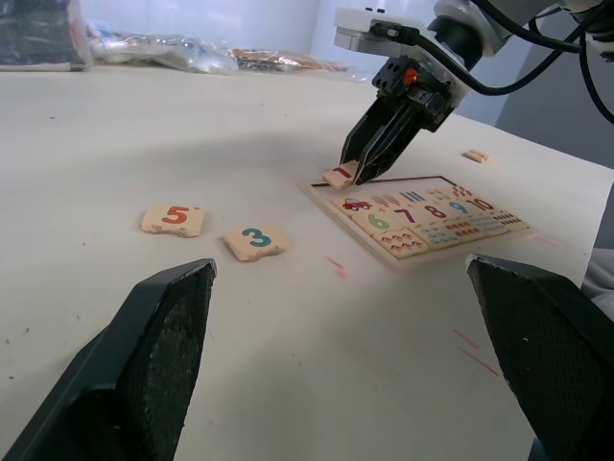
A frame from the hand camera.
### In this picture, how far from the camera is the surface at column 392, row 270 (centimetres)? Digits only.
24.9

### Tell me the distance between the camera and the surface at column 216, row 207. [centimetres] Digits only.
26.7

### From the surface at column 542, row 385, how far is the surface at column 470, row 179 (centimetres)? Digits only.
42.0

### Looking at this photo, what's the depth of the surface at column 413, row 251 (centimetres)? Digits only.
26.9

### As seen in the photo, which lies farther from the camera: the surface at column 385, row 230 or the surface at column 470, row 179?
surface at column 470, row 179

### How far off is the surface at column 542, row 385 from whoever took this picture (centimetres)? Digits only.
7.0

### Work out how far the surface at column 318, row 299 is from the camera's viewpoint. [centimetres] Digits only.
20.9

